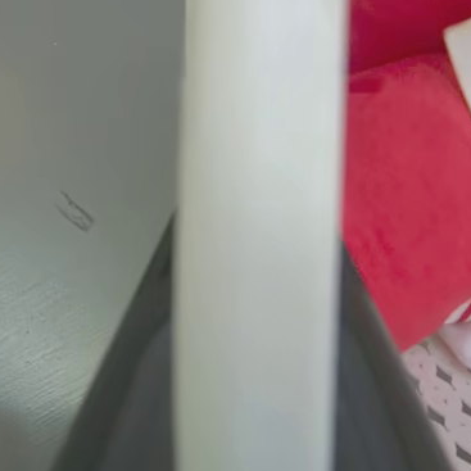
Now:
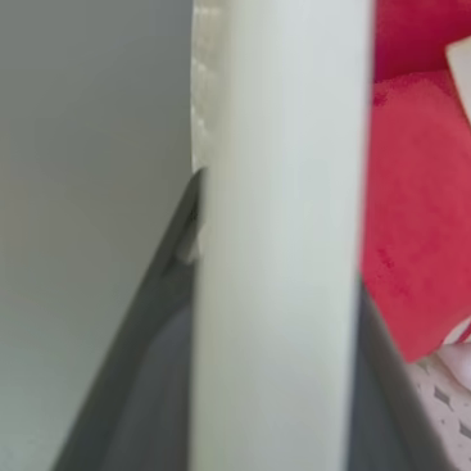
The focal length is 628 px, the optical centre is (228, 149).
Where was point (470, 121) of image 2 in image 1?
[469, 104]
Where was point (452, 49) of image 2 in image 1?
[450, 32]
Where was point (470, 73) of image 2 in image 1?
[468, 57]
